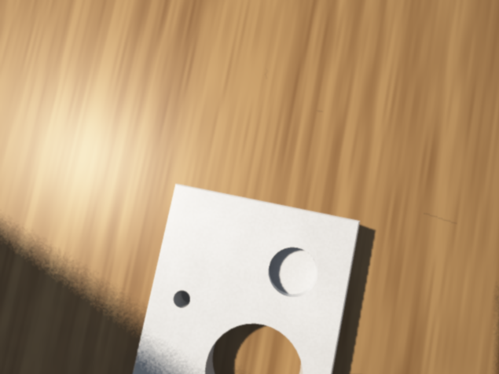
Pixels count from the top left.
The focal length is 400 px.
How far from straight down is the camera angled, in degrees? 8 degrees
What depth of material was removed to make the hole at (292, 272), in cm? 0.6 cm
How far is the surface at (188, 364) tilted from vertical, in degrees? 90 degrees
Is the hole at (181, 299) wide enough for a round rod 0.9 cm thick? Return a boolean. False
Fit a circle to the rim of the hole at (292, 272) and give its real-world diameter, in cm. 1.6 cm
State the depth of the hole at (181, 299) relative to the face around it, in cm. 1.0 cm
